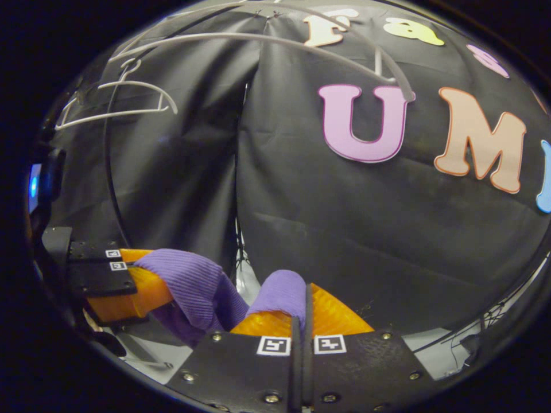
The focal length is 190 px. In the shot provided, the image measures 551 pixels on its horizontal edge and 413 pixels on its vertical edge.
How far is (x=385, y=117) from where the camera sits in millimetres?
421

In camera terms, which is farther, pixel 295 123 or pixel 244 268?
pixel 244 268

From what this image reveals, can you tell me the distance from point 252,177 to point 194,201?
9.98 inches

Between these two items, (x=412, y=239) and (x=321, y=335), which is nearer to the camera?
(x=321, y=335)

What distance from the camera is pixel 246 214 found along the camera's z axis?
29.54 inches

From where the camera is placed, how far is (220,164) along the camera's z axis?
2.281ft

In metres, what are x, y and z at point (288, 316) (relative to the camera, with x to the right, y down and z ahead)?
(0.006, 0.074, 0.091)

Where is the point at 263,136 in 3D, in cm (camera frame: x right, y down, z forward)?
(-5.3, -30.7, 66.5)

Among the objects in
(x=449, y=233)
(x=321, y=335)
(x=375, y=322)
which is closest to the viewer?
(x=321, y=335)

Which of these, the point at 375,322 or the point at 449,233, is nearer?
the point at 449,233

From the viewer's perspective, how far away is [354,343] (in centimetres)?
5.1

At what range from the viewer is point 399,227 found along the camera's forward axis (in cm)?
45.9

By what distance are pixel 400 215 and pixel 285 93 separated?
652 mm

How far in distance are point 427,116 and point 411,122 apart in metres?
0.059

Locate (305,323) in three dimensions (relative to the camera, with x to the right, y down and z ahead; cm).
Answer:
(1.4, 7.4, 8.1)

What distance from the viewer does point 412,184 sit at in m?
0.427

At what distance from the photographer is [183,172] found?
23.67 inches

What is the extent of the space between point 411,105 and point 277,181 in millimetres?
554

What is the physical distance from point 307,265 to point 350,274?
6.77 inches

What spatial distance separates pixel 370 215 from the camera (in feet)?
1.693

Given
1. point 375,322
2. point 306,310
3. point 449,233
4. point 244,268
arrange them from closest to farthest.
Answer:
point 306,310
point 449,233
point 375,322
point 244,268

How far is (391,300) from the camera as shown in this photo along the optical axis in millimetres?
484

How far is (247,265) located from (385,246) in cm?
63.1
